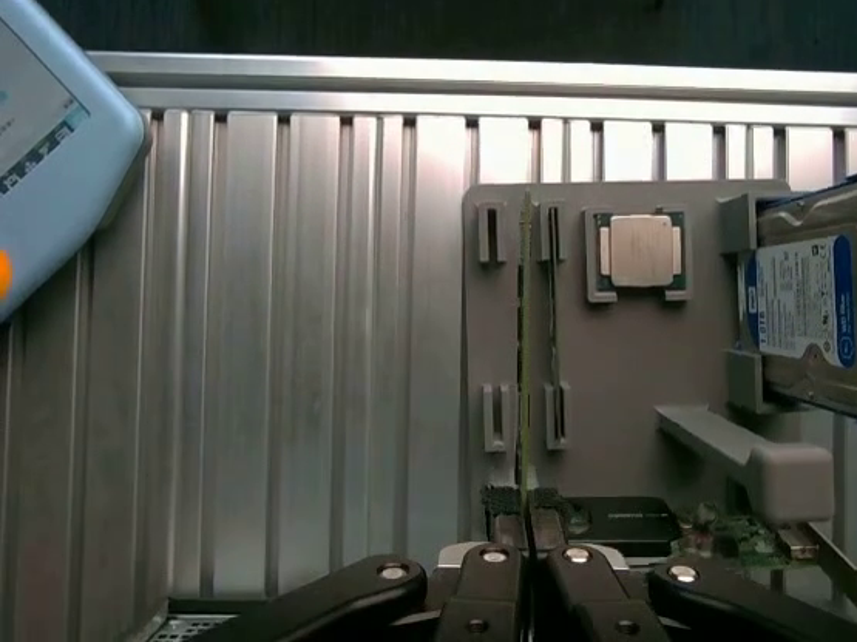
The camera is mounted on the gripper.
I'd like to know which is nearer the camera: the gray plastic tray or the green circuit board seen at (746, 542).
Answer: the green circuit board
